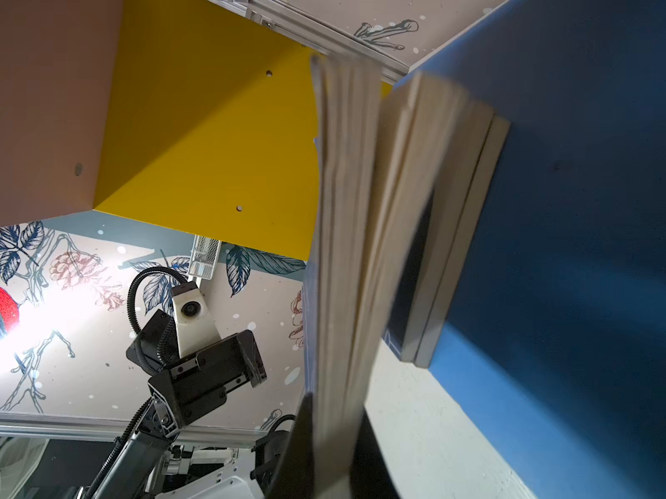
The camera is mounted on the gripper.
Query: How far away does pixel <139, 142> sit from the point where this was shot (inches)? No need to be exact. Leave out the unit.
Result: 10
Query: Is the gap between the camera and pixel <201, 384> smaller than 6 inches? Return a boolean.
Result: False
Query: Tell me the distance from the viewpoint to pixel <483, 478>. I need it in inches. No need to be exact. Leave out the unit.
Result: 11
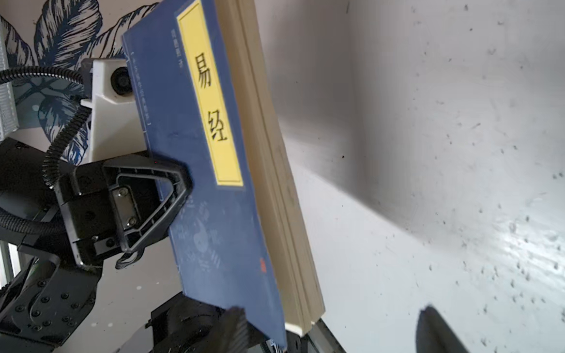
Query: How far away does pixel <97, 93> sit from the point where this was shot (inches)? No need to be exact. Leave out the unit.
Result: 11
Query: Is the gap between the camera and pixel <556, 242> smaller than 7 inches? Return a boolean.
Result: True
Query: Tell me the distance from the viewpoint to pixel <351, 276>. I need it in inches. No need to be exact. Leave out the unit.
Result: 11
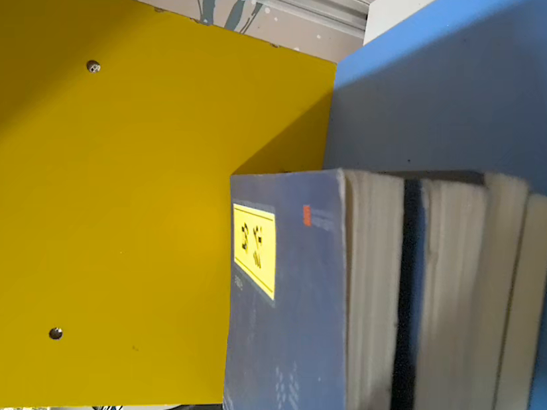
Query: How far away does pixel <537, 359> sit from the point where this was shot (inches)? No need to be exact. Leave out the unit.
Result: 4
Query: Is the gap between the camera and pixel <403, 318> smaller than 2.5 inches? Return a boolean.
Result: False
Query: Tell me the distance from the viewpoint to pixel <431, 330>. I need it in inches. No need to be exact. Leave out the unit.
Result: 3
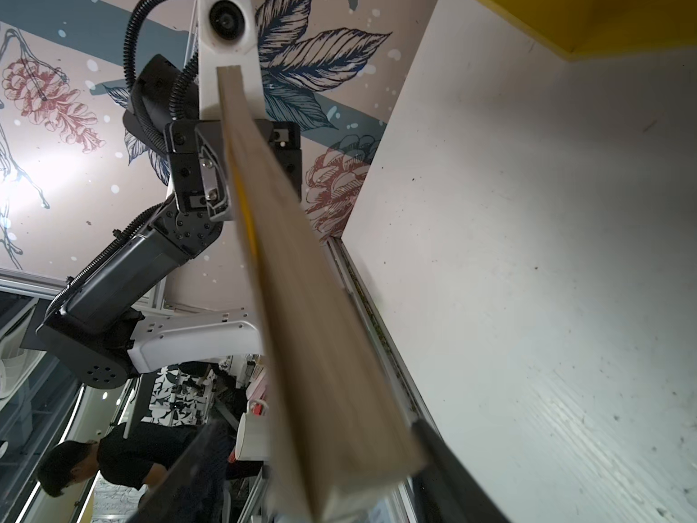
Query: How far away does pixel <60, 333> sit from the point where this was shot (inches)? No need to be exact. Leave out the unit.
Result: 12
Query: Is the gap between the camera and pixel <363, 197> smaller than 35 inches? Return a boolean.
Result: True
Query: Tell me the distance from the viewpoint to pixel <24, 242>. I need it in inches. No need to be exact. Leave out the unit.
Result: 23
